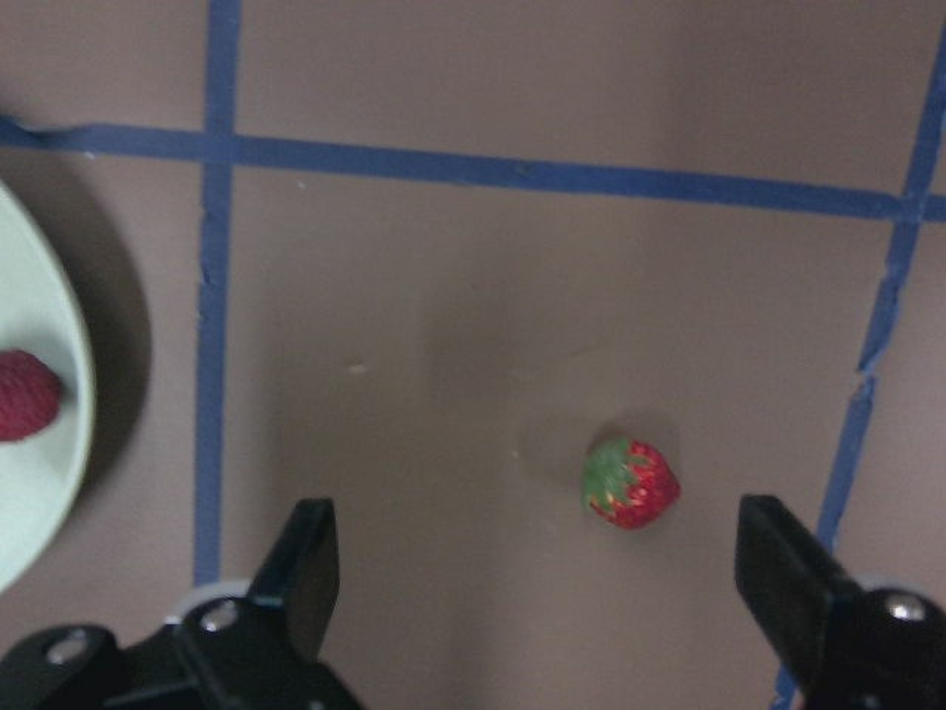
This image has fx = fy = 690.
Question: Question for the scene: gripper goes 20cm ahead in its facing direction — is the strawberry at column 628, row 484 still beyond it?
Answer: No

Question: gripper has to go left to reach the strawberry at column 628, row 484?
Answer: No

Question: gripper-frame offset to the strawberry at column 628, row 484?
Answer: Right by 3.7cm, down by 2.3cm and forward by 7.8cm

